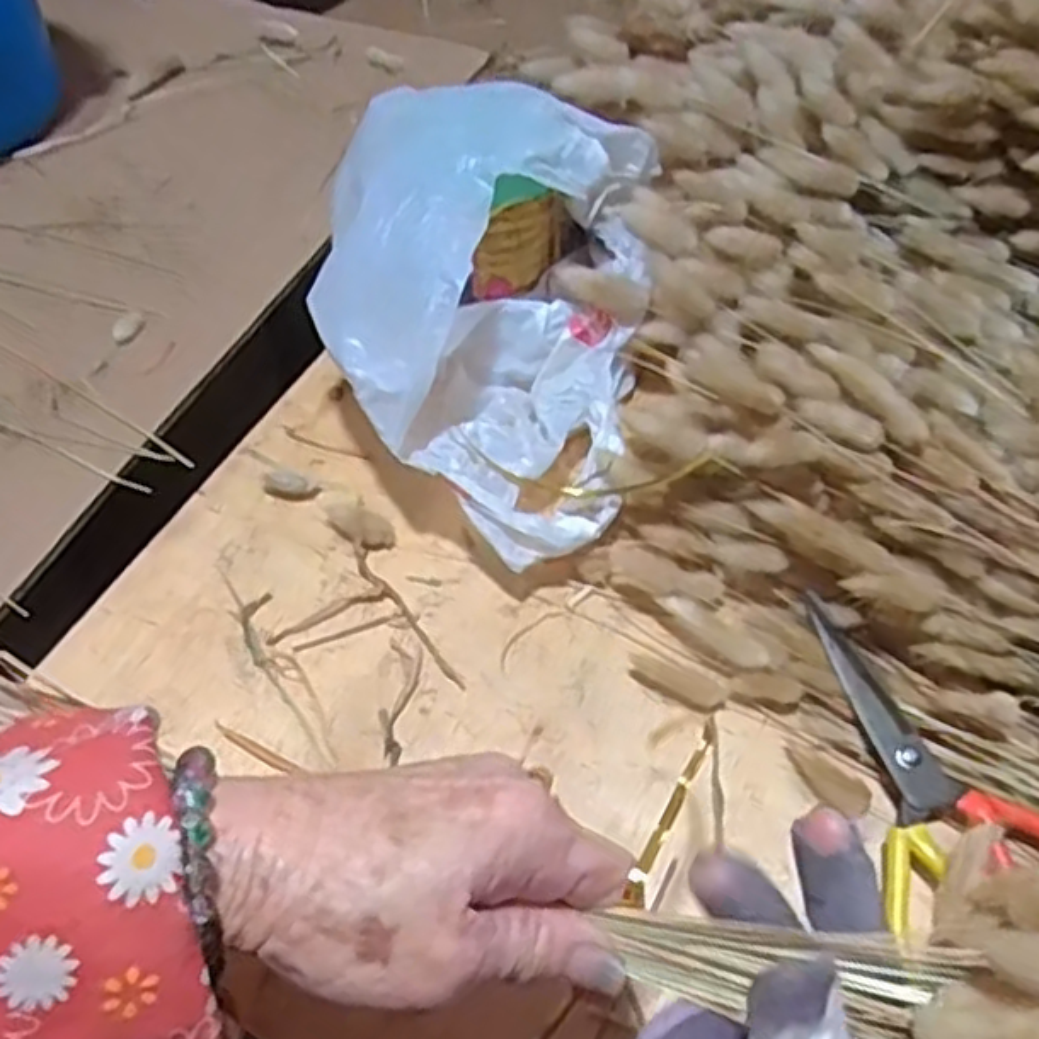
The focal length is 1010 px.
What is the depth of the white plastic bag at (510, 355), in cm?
51.9
